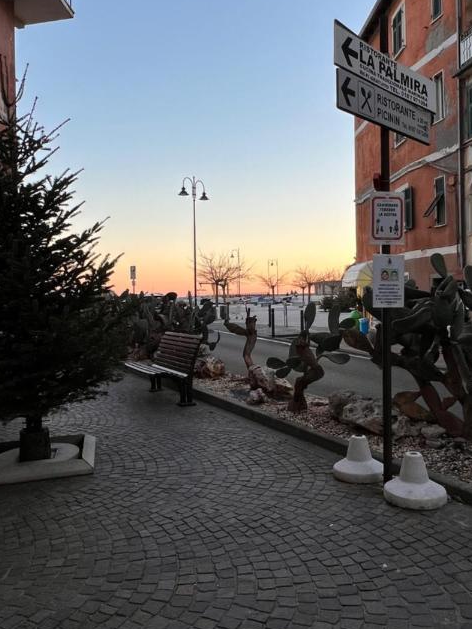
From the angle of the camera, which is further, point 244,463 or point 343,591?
point 244,463

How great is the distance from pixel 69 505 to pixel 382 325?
10.1ft

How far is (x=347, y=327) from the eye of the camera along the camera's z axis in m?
6.97

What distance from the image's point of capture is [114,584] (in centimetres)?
325

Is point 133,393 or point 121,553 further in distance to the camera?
point 133,393

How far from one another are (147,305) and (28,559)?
428 inches

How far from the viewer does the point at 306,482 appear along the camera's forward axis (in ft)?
16.2

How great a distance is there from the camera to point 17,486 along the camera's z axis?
16.4 feet

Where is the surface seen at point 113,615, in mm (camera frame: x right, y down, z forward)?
(-641, 1576, 2934)

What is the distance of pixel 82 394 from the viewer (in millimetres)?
5472

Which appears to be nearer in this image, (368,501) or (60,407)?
(368,501)

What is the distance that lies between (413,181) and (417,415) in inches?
617

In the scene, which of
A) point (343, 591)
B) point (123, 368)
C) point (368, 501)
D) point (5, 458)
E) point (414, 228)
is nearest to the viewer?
point (343, 591)

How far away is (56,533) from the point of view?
13.0 ft

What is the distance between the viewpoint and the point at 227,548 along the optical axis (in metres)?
3.65

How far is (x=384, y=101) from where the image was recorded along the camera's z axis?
4662mm

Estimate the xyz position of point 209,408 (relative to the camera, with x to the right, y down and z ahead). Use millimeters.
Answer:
(-397, 1419, 8319)

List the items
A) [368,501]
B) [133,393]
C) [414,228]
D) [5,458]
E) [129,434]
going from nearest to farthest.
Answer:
[368,501]
[5,458]
[129,434]
[133,393]
[414,228]

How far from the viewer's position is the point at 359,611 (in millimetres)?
2921

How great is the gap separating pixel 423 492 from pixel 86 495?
9.11 ft

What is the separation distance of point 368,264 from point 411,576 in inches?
802

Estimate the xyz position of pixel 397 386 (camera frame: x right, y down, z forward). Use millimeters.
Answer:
(3145, 1393, 10570)

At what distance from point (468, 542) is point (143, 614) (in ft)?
7.16
